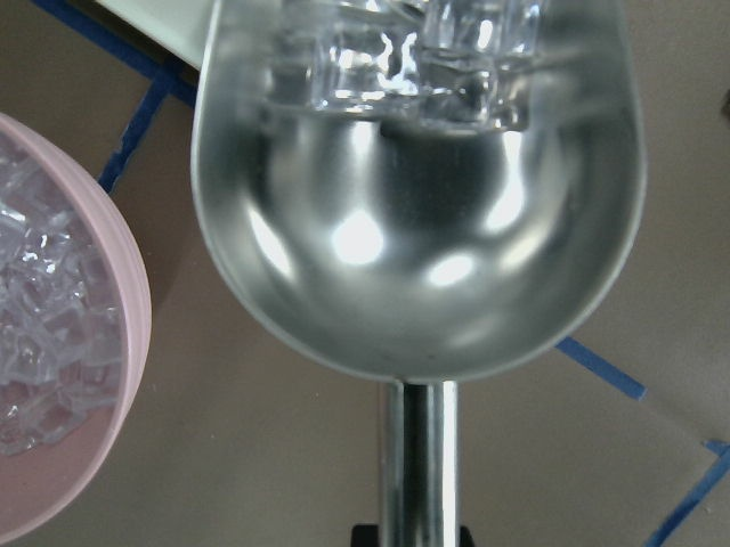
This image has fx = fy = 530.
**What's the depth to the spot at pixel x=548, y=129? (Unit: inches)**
5.1 in

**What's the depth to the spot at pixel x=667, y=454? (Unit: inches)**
12.7 in

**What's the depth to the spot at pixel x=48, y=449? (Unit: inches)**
10.3 in

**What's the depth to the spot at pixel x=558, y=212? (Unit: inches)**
5.1 in

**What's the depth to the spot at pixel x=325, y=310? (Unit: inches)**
4.3 in

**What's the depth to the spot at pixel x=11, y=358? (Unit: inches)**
10.2 in

